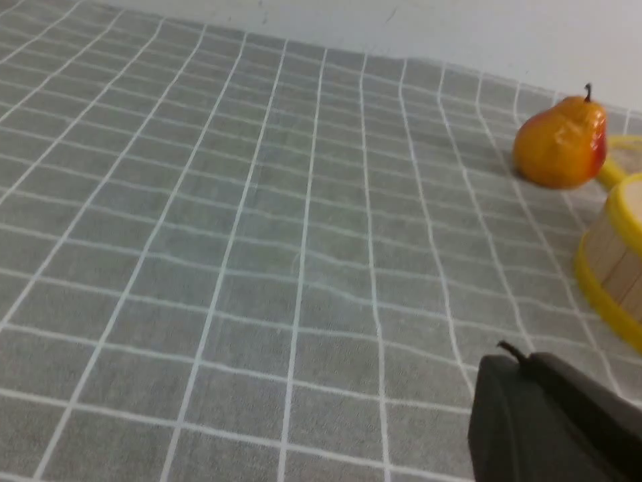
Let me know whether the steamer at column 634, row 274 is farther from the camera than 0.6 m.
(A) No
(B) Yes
A
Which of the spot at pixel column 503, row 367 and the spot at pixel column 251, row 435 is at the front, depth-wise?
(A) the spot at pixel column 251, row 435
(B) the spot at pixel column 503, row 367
B
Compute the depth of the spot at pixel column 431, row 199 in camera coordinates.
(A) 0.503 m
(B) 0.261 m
A
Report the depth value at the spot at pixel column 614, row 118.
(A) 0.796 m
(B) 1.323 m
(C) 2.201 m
A
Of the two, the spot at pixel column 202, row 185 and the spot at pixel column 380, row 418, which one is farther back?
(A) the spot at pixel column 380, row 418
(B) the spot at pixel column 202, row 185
B
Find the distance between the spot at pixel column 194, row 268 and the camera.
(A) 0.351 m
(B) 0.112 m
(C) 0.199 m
A
